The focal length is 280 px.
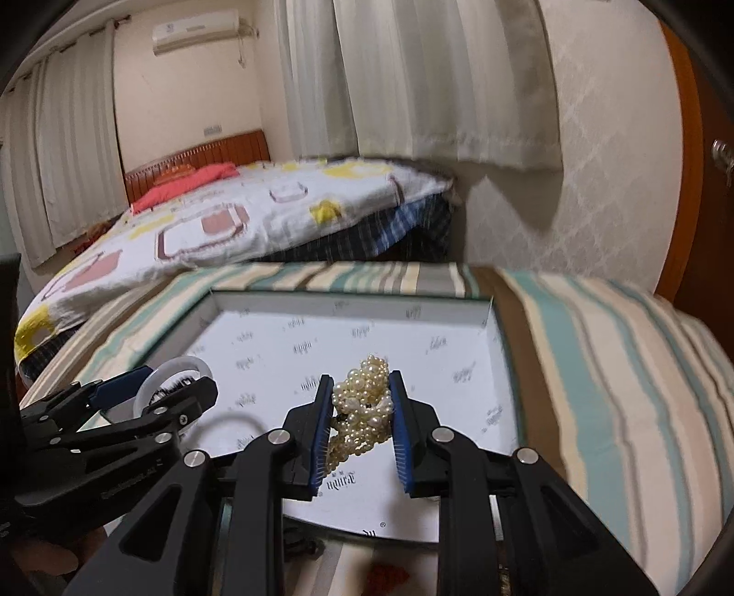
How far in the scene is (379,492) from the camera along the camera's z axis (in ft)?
0.490

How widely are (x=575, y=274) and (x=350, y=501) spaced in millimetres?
803

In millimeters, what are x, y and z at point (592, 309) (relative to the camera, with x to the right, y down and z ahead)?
(286, -6, 255)

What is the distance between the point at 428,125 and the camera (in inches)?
27.65

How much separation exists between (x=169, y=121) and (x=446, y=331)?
2869 mm

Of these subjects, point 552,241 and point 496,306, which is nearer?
point 496,306

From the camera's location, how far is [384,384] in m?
0.123

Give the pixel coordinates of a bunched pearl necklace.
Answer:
[363,394]

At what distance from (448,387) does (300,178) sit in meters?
0.914

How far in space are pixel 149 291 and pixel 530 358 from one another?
0.625 metres

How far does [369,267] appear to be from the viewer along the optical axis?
42.6cm

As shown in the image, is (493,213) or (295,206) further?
(493,213)

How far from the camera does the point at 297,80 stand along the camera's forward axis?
110.3cm

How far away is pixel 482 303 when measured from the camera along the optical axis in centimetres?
25.2

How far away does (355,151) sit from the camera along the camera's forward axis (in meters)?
1.162

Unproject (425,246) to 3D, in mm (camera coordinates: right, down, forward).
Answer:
(252, -256, 1024)

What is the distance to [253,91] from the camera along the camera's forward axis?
6.399ft

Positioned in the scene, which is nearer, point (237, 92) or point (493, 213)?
point (493, 213)
